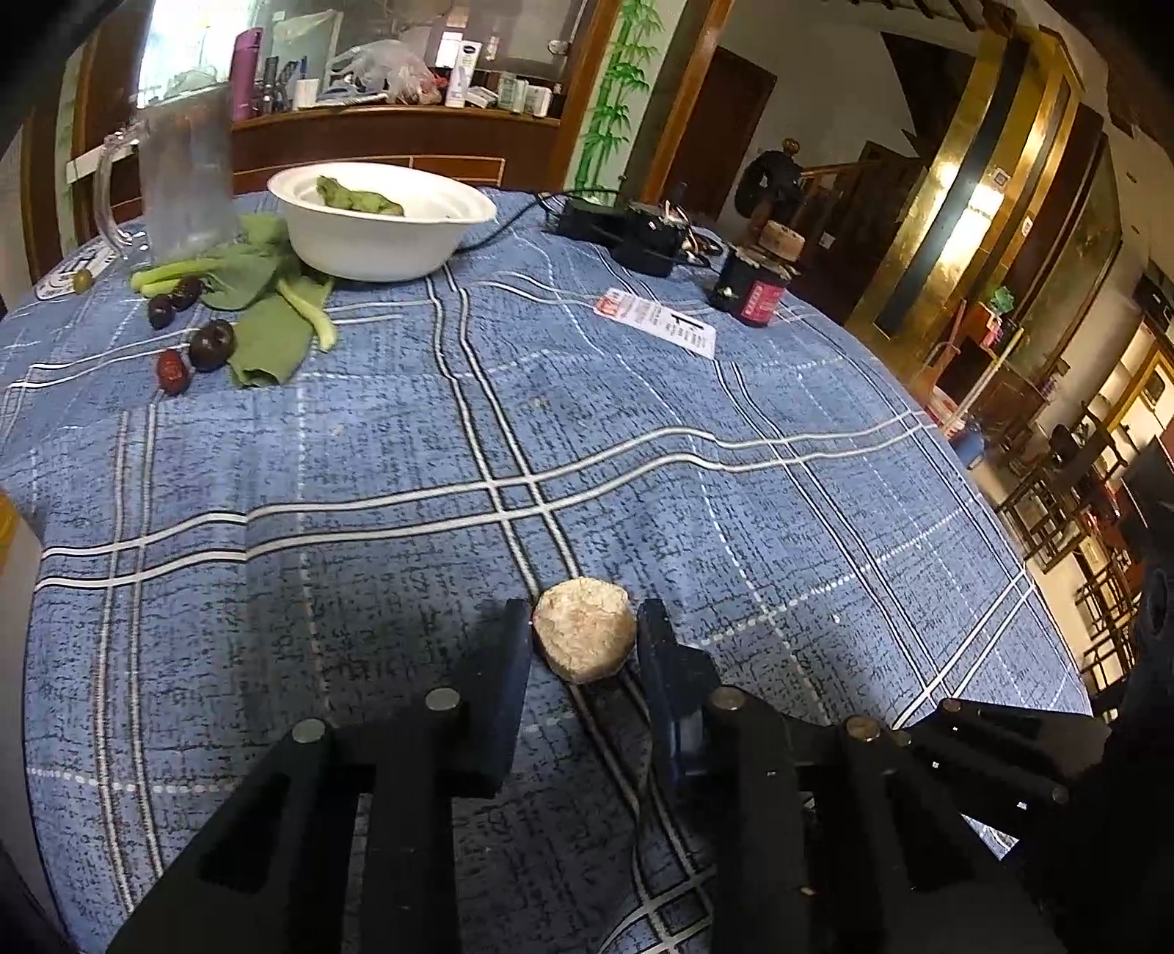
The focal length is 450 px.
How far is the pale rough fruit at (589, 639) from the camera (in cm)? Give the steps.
Actual size ≈ 3.0 cm
Edges: (570, 580), (603, 679)
Size in pixels = √((603 − 570)² + (679 − 580)²) = 104 px
Depth = focal length × actual size / size in pixels = 450 × 3.0 / 104 = 13.0 cm
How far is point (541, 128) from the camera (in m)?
0.721
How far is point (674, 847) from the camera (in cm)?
9.5
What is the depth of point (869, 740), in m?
0.063
